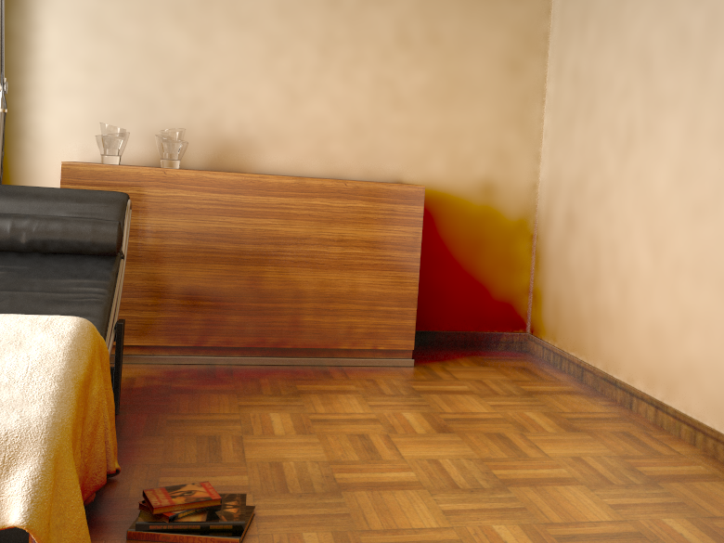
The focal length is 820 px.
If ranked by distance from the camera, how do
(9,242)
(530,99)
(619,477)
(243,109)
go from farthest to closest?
(530,99)
(243,109)
(9,242)
(619,477)

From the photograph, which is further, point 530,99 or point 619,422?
point 530,99

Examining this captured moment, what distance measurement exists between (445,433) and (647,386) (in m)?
0.96

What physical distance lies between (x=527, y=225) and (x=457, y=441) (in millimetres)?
1898

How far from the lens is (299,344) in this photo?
3.98m

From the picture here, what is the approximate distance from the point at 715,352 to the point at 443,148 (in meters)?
1.94

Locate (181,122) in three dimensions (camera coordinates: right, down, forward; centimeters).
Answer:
(-92, -76, 416)

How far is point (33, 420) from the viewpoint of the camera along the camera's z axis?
1.80 metres

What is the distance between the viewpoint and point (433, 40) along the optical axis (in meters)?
4.35

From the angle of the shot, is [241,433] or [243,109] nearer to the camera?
[241,433]

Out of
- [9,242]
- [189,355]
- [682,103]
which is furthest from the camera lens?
[189,355]

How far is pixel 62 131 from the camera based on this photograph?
160 inches

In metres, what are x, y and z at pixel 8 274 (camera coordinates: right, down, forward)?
(-1.23, 0.00, 2.94)

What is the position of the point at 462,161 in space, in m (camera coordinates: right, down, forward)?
(0.56, -0.60, 4.47)

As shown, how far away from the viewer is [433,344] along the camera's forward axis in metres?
4.57

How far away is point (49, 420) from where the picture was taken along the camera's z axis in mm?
1807

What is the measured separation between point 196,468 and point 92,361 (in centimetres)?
63

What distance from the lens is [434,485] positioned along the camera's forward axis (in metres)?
2.58

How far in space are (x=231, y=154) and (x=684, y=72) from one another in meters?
2.24

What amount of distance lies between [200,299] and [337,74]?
4.53 feet

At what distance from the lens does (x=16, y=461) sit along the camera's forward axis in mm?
1746

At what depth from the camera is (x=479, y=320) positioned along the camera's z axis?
461 centimetres

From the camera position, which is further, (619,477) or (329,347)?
(329,347)
